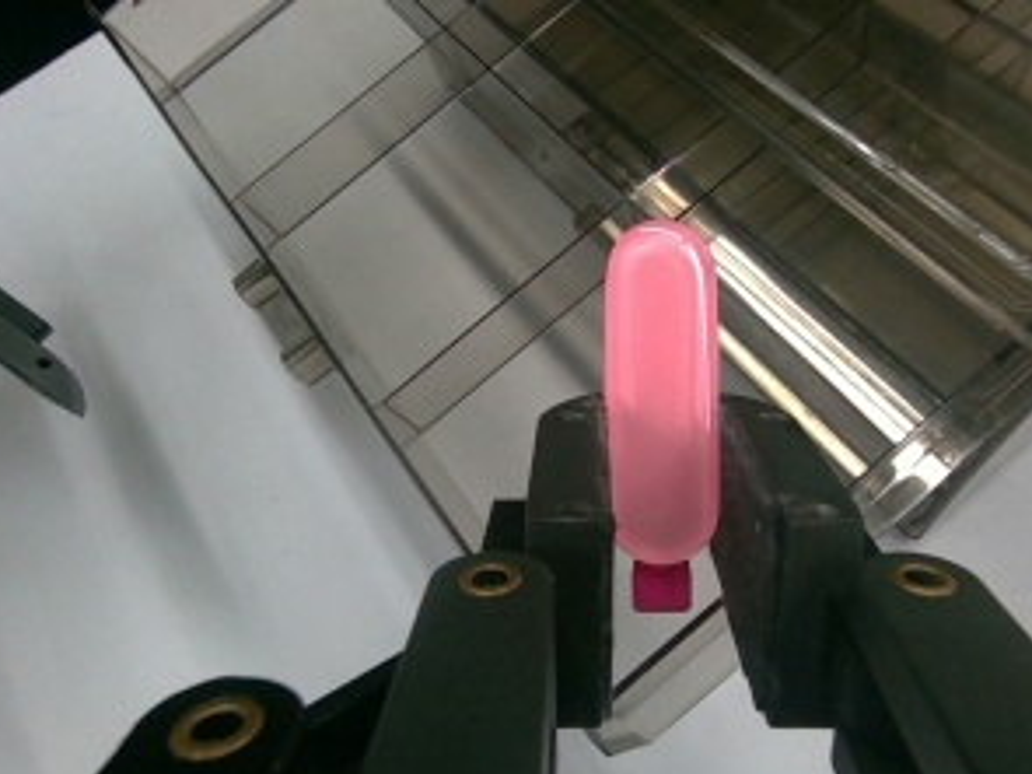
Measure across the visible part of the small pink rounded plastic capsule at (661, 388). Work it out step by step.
Real size ≈ 4.6 cm
Edge pixels: (661, 222), (661, 611)
Size in pixels = 611 − 222 = 389 px
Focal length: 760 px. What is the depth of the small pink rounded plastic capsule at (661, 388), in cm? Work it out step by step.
Depth = focal length × real size ÷ size in pixels = 760 × 4.6 ÷ 389 = 9.0 cm
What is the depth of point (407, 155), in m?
0.29
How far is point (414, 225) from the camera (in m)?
0.27
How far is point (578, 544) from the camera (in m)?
0.08
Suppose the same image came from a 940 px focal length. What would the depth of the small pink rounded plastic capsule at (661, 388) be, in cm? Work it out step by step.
Depth = focal length × real size ÷ size in pixels = 940 × 4.6 ÷ 389 = 11.1 cm
